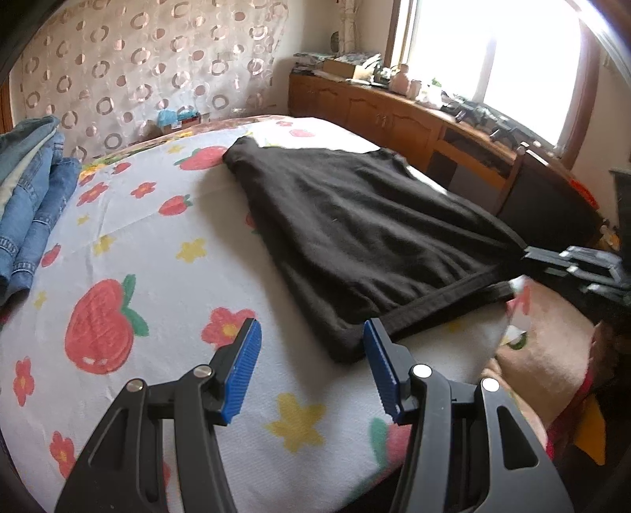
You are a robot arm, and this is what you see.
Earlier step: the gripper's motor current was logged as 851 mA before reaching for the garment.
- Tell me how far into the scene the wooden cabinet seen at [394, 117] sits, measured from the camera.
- 116.7 cm
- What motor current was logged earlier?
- The logged motor current was 851 mA.
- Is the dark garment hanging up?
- No, it's lying flat.
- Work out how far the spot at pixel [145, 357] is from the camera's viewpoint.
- 11.1 cm
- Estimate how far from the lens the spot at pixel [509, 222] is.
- 69.7 cm
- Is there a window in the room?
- Yes, there is a bright window at the upper right.
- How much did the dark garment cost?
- The photo doesn't show what the dark garment cost, so I can't tell.
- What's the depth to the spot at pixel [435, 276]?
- 15.6 cm
